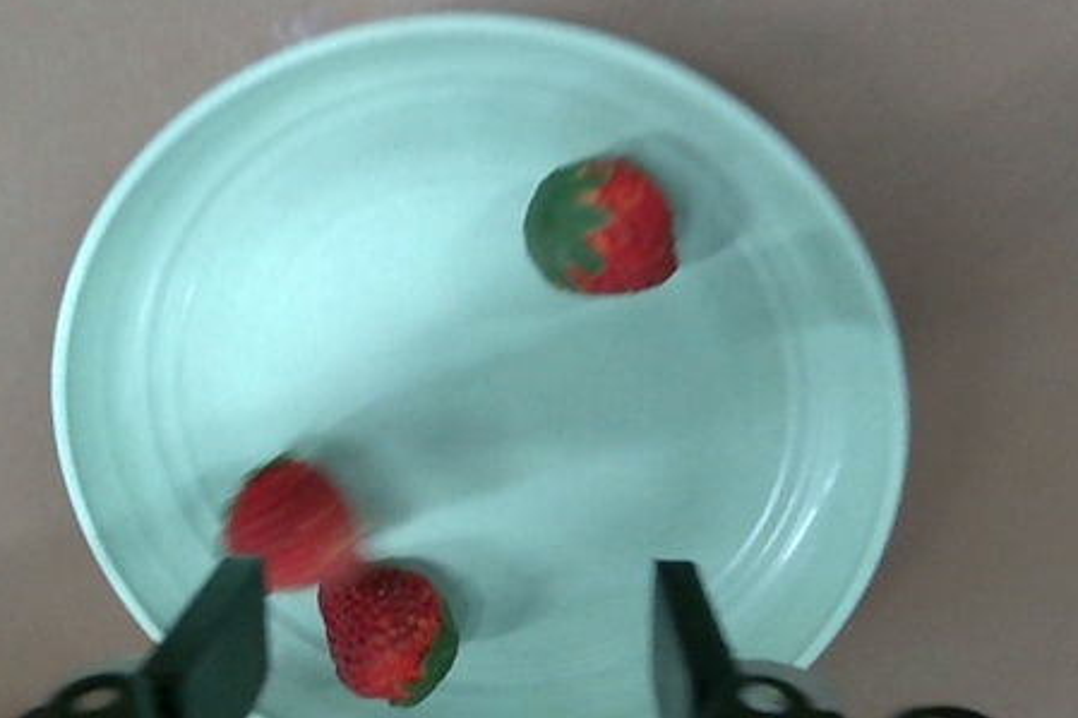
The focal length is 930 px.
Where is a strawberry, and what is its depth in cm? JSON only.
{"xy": [394, 639], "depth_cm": 22.9}
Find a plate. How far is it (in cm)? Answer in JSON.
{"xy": [303, 279], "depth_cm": 22.9}
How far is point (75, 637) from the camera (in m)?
0.268
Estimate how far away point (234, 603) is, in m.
0.141
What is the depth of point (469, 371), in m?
0.234
